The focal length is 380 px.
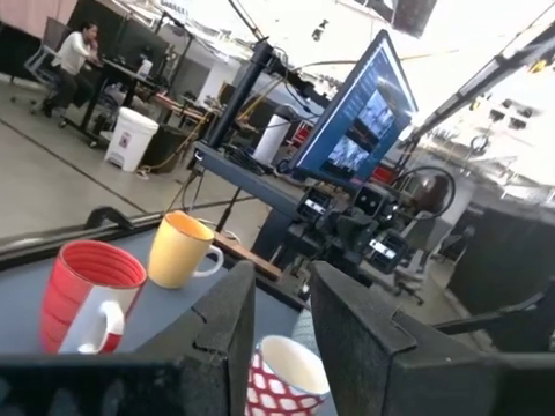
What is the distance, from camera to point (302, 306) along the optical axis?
760 mm

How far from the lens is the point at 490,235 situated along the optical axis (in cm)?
497.0

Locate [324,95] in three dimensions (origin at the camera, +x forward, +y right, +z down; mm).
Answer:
(1547, 186, -459)

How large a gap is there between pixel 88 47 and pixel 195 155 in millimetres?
4154

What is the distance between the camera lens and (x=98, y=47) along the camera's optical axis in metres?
4.547

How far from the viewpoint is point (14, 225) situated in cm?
212.8

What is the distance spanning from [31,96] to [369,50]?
566.9 centimetres

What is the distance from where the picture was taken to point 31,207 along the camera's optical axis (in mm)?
2438

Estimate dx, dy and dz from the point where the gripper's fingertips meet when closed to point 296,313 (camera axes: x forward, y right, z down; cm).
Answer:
(62.1, 3.3, 18.6)

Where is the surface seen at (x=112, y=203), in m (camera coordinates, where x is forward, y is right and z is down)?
(3.209, -1.463, -0.036)

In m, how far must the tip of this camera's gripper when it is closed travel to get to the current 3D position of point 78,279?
0.282

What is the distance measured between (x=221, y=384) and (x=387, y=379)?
28 millimetres

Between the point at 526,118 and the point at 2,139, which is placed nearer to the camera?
the point at 2,139

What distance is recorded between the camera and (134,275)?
1.278 ft

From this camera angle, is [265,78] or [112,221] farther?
[265,78]

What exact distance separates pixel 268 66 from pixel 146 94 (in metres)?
4.147

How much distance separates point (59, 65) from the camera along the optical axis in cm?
455.2

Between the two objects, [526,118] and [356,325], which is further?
[526,118]

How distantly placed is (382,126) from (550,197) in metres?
4.363

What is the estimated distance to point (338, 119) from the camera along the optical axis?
3.818 feet

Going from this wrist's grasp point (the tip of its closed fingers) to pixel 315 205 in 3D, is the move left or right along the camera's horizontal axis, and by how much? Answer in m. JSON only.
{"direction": "right", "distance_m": 0.060}

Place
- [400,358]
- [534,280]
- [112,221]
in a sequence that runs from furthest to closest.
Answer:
[534,280] > [112,221] > [400,358]

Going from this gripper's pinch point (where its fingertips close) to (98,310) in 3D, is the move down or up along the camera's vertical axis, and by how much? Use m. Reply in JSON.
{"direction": "down", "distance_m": 0.074}

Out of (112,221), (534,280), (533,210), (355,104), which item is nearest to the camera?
(112,221)

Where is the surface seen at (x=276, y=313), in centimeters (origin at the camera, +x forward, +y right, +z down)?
(69.0, -0.3, 19.5)

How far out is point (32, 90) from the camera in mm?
5167

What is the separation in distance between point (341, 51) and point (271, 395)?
485.6 cm
